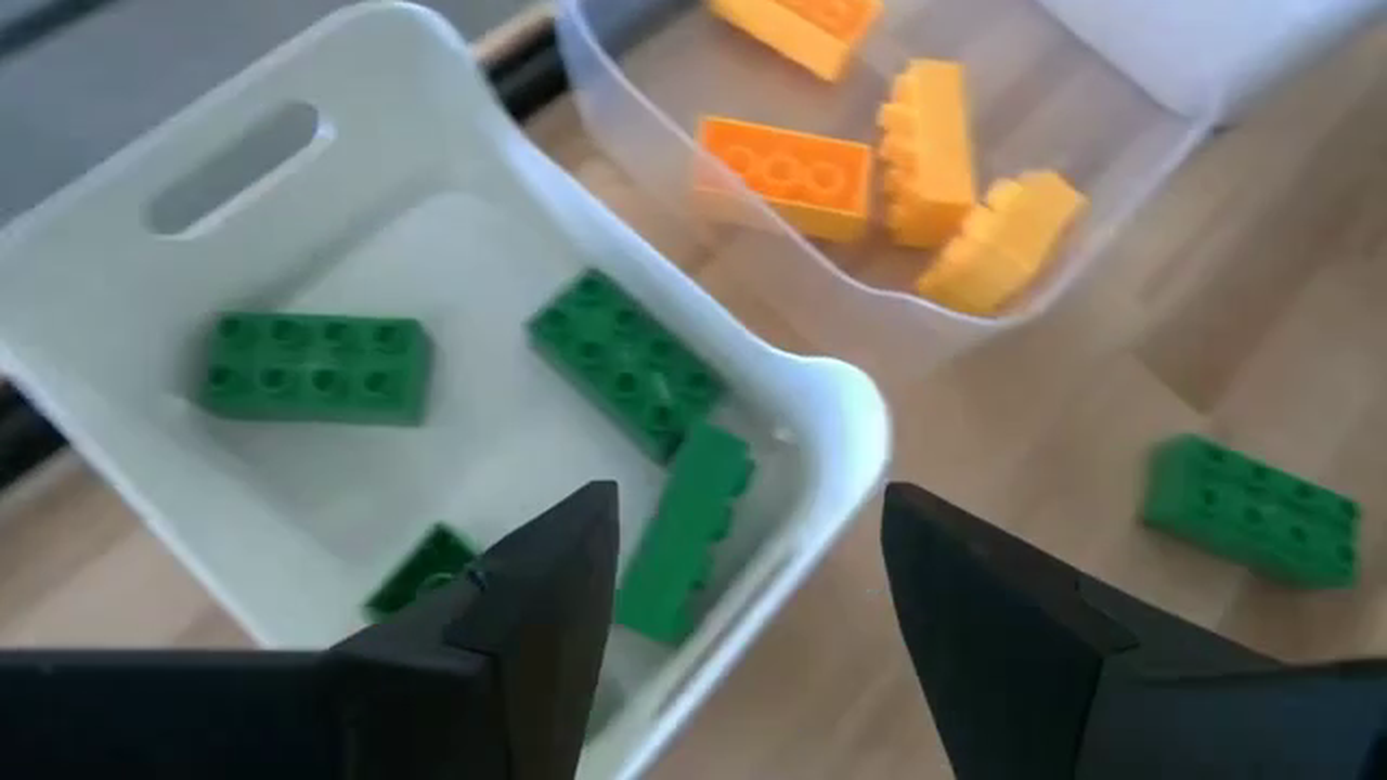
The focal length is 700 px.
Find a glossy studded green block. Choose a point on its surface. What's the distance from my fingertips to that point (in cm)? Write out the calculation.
Where the fingertips would meet: pixel (763, 518), depth ≈ 11.0 cm
Glossy studded green block: pixel (709, 473), depth ≈ 21.4 cm
Ahead = object depth - fingertip depth = 21.4 - 11.0 = 10.4 cm
Right of the fingertips ≈ -0.7 cm
Down from the fingertips ≈ 0.4 cm
Distance = sqrt(ahead^2 + right^2 + down^2) = sqrt(10.4^2 + (-0.7)^2 + 0.4^2) = 10.4 cm
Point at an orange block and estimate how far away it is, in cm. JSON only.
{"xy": [826, 40], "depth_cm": 28.4}
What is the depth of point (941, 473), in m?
0.258
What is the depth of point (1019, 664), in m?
0.070
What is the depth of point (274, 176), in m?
0.215
